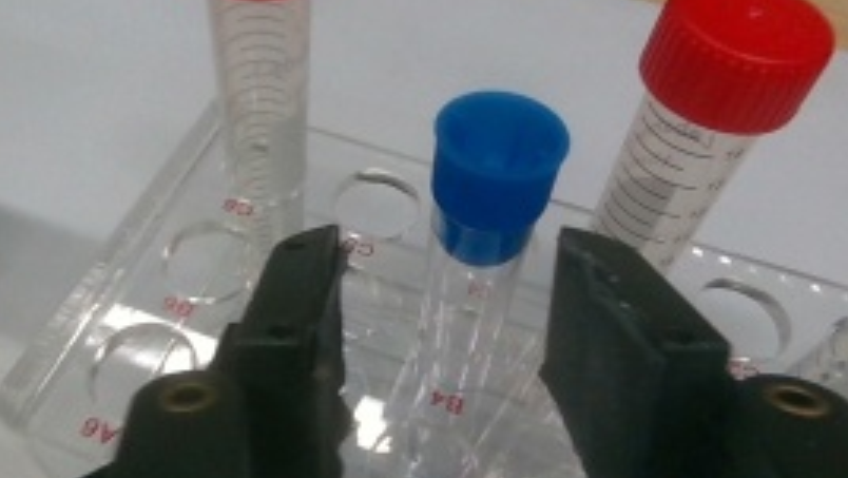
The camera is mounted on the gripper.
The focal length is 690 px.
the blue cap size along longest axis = 2 cm
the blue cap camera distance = 8 cm
